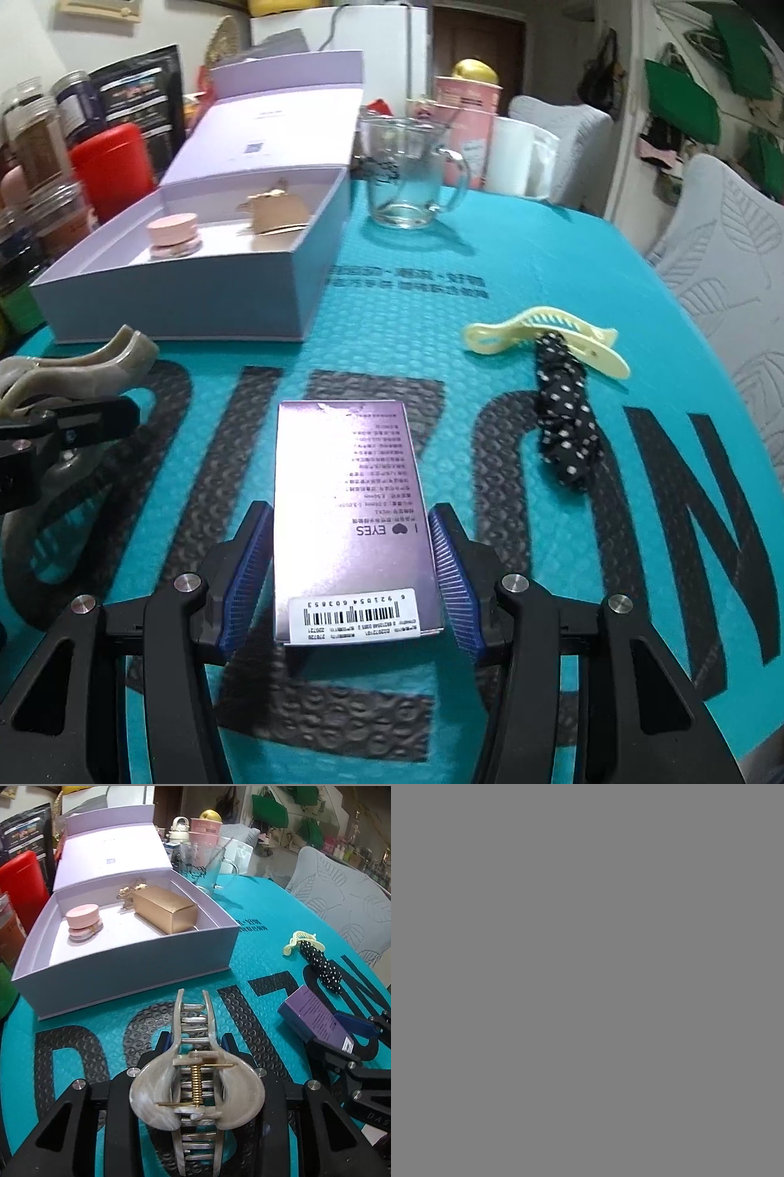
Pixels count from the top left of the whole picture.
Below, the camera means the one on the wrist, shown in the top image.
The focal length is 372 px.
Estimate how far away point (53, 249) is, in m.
0.259
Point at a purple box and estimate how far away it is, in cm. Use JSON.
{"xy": [354, 520], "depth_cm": 11.3}
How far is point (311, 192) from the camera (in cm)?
33.3
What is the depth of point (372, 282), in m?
0.258
